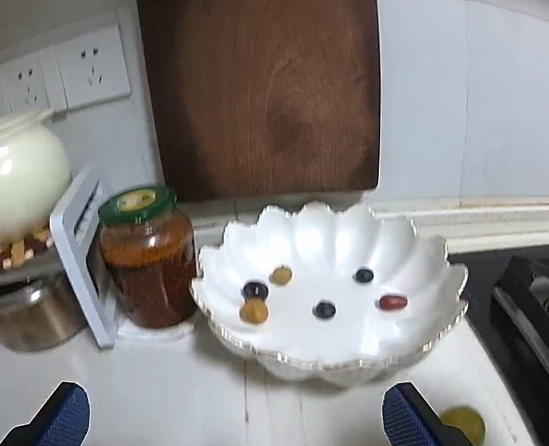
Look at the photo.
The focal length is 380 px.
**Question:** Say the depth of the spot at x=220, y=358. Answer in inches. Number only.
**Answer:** 14.4

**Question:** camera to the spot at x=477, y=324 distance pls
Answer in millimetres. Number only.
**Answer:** 379

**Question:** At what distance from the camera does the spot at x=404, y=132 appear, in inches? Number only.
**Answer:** 19.2

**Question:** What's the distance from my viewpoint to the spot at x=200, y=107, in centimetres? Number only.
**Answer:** 42.2

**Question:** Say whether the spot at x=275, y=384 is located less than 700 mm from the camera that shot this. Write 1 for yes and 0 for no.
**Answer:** 1

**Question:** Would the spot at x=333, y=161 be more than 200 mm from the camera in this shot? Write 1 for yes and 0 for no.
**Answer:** 1

